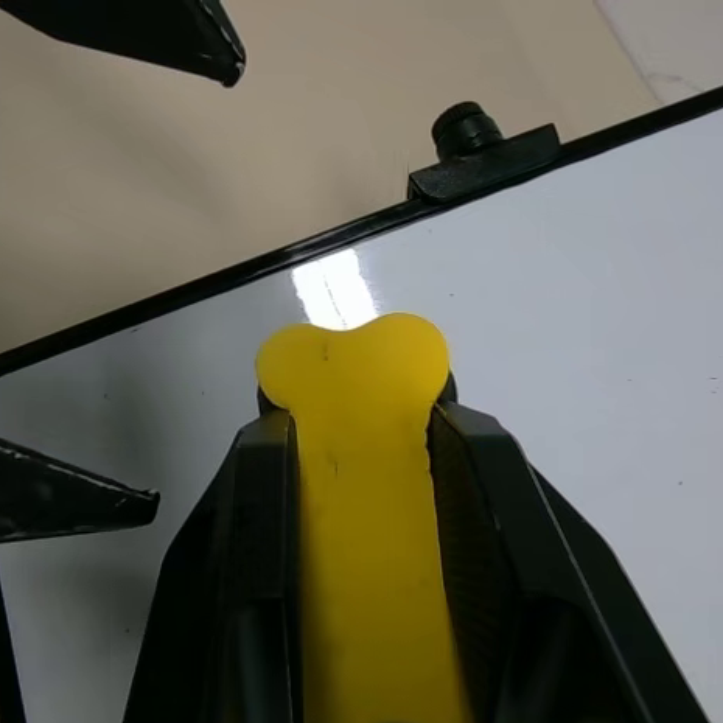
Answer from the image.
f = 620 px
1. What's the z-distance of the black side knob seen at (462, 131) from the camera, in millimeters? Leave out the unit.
125
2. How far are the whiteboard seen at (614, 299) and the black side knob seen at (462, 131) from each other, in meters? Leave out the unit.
0.045
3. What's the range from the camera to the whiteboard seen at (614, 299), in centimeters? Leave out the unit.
11.6
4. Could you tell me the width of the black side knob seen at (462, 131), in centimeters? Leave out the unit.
1.2
